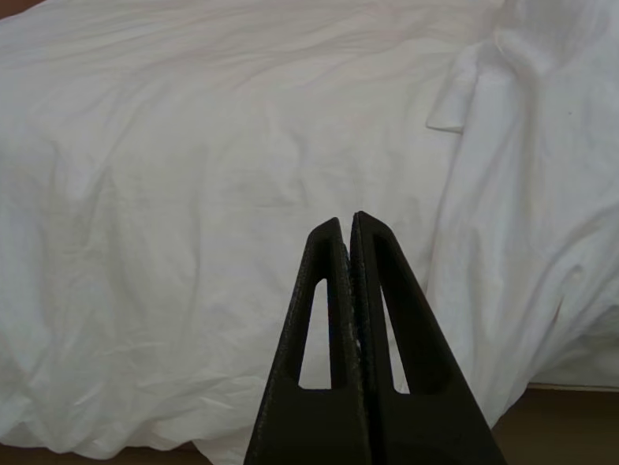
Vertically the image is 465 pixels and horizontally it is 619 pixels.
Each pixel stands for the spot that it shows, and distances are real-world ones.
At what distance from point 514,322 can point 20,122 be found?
50.5 centimetres

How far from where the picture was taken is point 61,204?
1.608 feet

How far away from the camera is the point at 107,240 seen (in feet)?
1.597

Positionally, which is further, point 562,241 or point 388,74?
point 388,74

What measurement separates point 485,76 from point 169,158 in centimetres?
31.7

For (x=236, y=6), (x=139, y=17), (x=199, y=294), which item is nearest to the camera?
(x=199, y=294)

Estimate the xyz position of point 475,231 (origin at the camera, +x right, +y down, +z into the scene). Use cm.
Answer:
(14.1, -0.1, 43.4)

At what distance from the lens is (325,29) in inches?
28.51

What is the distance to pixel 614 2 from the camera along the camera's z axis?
47.1cm

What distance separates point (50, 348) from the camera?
50.7cm

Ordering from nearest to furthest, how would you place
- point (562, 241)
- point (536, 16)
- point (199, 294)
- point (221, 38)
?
point (562, 241), point (199, 294), point (536, 16), point (221, 38)

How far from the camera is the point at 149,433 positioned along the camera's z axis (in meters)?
0.508

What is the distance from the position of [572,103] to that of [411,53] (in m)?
0.237

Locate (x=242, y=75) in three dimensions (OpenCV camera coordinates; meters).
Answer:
(-0.071, -0.168, 0.553)

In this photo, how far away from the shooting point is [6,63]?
60.2 cm

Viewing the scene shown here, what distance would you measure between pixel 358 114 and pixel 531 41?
188mm

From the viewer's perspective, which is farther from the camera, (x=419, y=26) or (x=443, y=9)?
(x=443, y=9)

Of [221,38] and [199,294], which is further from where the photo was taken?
[221,38]

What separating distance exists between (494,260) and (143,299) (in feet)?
1.043

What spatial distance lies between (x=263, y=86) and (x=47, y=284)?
29.7 cm

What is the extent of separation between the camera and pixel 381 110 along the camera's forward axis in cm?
51.5

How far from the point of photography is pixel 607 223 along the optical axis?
0.401 metres

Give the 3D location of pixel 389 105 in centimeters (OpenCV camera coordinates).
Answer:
(8.1, -12.7, 51.9)
